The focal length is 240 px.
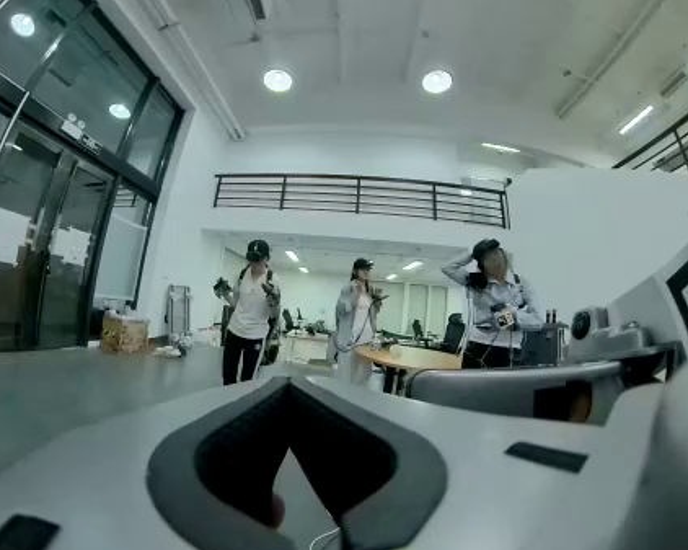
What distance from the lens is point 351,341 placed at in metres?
2.363

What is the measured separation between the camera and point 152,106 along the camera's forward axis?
279.7 centimetres

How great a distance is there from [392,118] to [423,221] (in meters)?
2.306

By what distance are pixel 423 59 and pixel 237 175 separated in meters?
4.460

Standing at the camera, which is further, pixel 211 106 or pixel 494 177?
pixel 494 177

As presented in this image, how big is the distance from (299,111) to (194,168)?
8.519 feet

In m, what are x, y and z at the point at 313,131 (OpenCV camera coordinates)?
(-0.555, -3.141, 4.864)

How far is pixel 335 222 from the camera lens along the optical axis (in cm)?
446.5

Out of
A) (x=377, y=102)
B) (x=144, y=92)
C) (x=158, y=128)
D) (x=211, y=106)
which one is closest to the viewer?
(x=144, y=92)

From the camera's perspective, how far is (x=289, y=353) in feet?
15.715

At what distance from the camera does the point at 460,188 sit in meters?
4.733

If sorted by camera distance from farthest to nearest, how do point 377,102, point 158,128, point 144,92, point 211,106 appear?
point 377,102 > point 211,106 > point 158,128 > point 144,92

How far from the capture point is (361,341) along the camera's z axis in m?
2.396

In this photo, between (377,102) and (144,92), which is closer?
(144,92)

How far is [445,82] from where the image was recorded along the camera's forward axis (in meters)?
3.548

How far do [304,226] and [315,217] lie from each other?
26.3 centimetres

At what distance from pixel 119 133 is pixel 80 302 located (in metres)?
2.565

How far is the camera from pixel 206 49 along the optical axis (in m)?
3.025

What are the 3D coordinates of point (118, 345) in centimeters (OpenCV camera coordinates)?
(-291.8, 102.1, 236.6)

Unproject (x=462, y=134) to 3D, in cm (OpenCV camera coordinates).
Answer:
(263.2, -288.8, 473.5)

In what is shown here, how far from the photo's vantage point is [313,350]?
4.612m

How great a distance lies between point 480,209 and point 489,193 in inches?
17.66

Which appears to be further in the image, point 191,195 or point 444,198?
point 444,198
